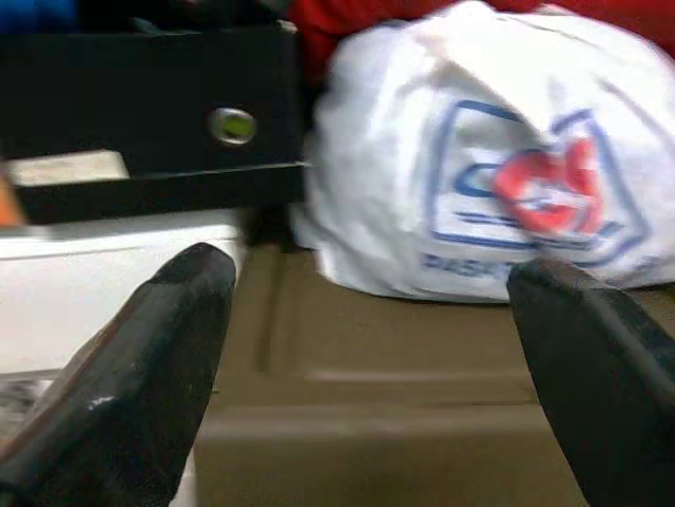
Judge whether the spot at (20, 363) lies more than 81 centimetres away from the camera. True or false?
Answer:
false
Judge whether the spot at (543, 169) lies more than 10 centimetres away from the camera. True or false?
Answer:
true
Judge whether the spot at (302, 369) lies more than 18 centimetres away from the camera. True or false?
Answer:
true
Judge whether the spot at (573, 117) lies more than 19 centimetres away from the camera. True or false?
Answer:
true
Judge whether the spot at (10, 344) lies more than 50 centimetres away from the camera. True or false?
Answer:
false
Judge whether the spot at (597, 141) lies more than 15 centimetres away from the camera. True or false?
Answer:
true
